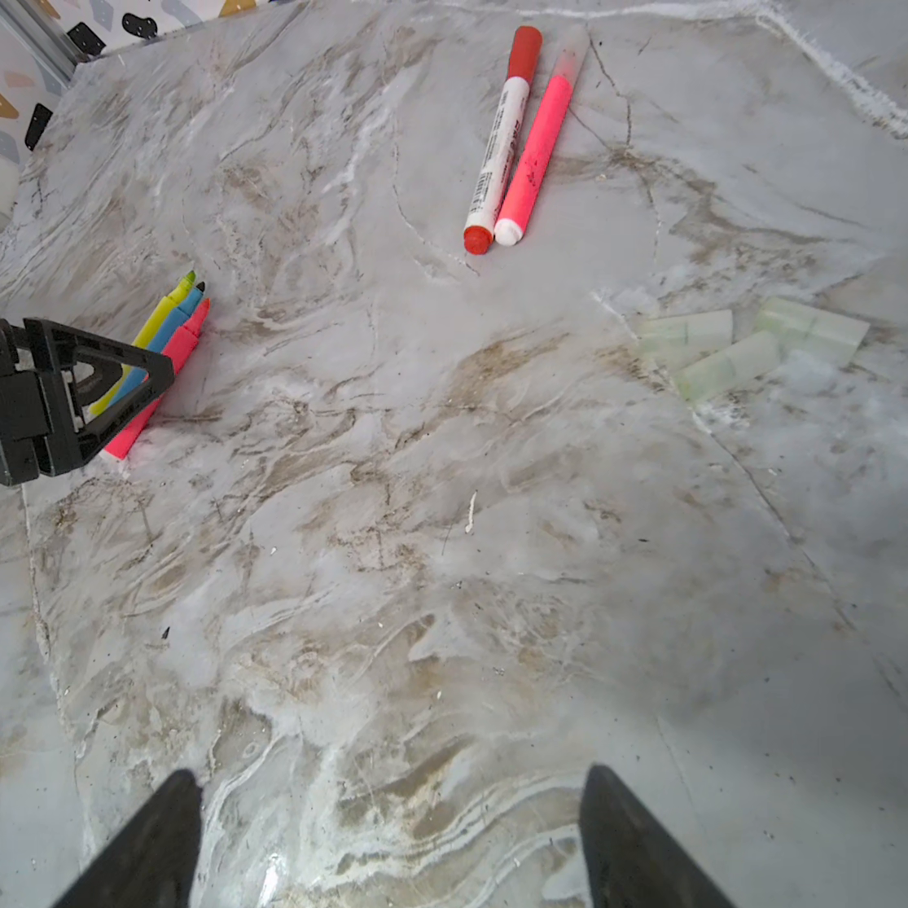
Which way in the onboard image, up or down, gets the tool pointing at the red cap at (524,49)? Up.
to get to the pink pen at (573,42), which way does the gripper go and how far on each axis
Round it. Right: 12 centimetres, then up: 16 centimetres, then forward: 34 centimetres.
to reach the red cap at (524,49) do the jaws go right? Yes.
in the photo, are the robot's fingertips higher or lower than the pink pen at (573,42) Lower.
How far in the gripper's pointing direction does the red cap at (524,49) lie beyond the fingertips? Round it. ~34 centimetres.
